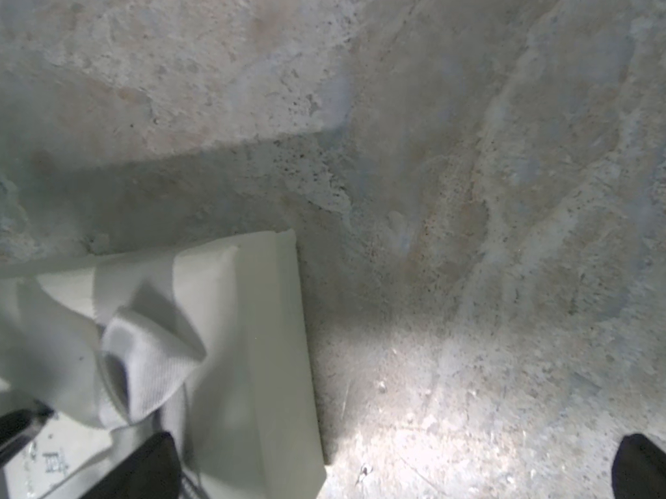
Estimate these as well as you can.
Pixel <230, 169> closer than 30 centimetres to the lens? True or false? true
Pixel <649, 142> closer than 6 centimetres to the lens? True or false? false
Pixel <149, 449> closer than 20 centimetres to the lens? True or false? true
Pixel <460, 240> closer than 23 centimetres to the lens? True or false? true
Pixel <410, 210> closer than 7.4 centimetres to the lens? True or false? false
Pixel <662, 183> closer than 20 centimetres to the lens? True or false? true
